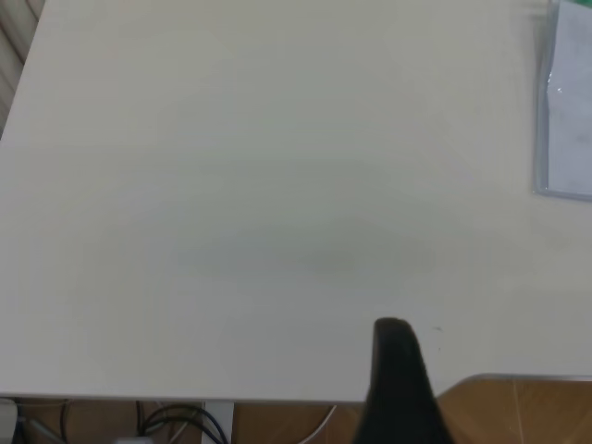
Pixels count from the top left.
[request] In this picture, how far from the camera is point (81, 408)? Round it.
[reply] 122 cm
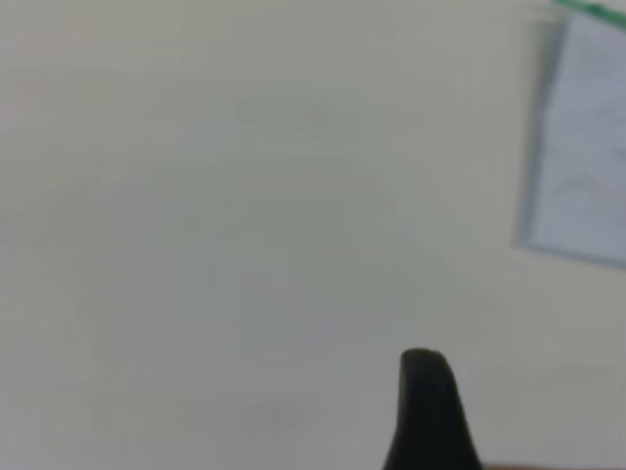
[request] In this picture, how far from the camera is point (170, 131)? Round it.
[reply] 54 cm
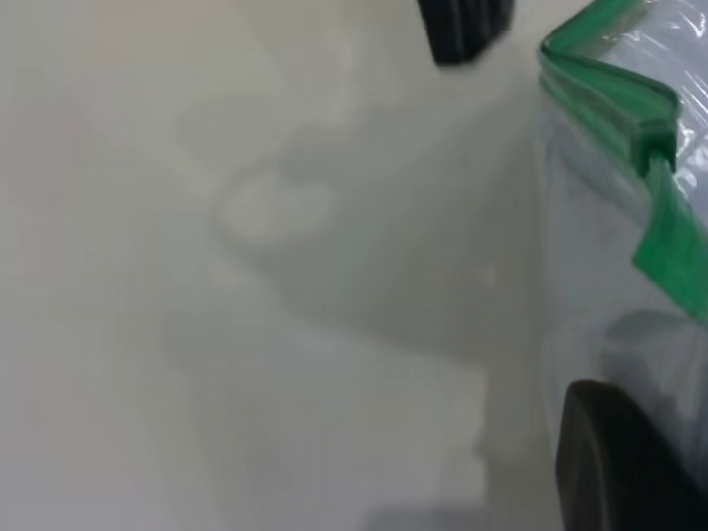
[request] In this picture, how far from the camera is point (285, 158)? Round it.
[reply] 26 cm
